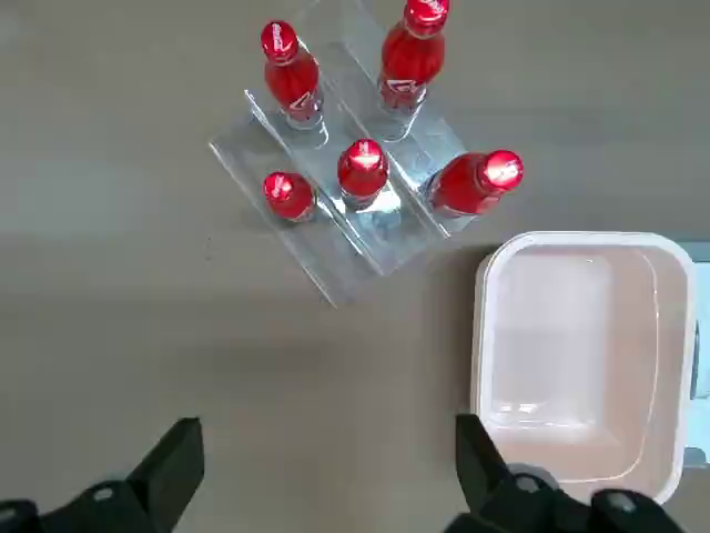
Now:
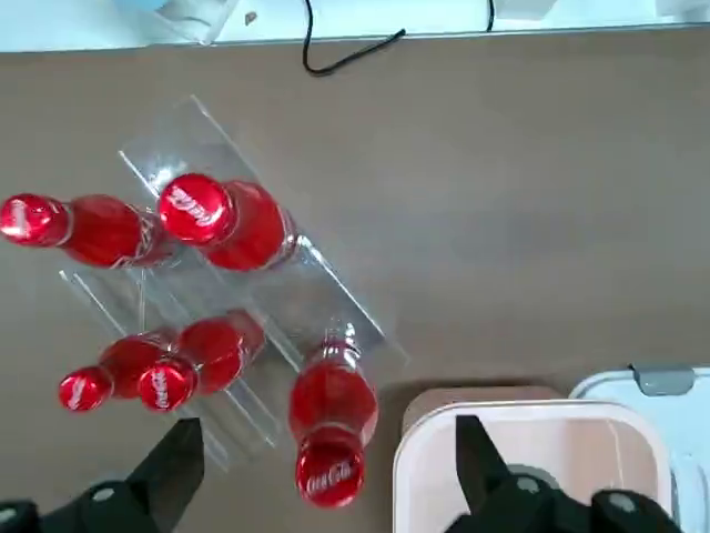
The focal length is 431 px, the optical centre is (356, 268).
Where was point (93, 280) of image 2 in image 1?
[230, 150]
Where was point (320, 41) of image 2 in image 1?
out of view
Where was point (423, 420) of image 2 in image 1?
[509, 241]
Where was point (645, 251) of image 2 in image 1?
[689, 141]
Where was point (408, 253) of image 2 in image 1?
[488, 136]
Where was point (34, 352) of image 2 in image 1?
[183, 207]
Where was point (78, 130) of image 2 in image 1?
[220, 25]
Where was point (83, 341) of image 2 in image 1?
[221, 200]
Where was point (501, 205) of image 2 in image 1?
[568, 98]
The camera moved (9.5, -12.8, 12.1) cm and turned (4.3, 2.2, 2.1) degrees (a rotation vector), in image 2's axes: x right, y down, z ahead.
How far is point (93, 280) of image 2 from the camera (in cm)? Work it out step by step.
Same point in image 1: (230, 150)
Lens distortion: small
Corrected for the turn = (230, 150) rotated by (-4.3, -2.2, -2.1) degrees = (211, 188)
Parallax in x = 211 - 93 = 118 px
Pixels from centre = 211 - 356 = -145 px
Depth = (focal length * move right - pixels from centre * move ahead) / parallax = (431 * 9.5 - (-145) * 12.1) / 118 = (4094.5 - (-1754.5)) / 118 = 5849 / 118 = 49.6 cm
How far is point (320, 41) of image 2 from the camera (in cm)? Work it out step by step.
Same point in image 1: out of view, so can't triangulate
Depth ≈ 49.4 cm
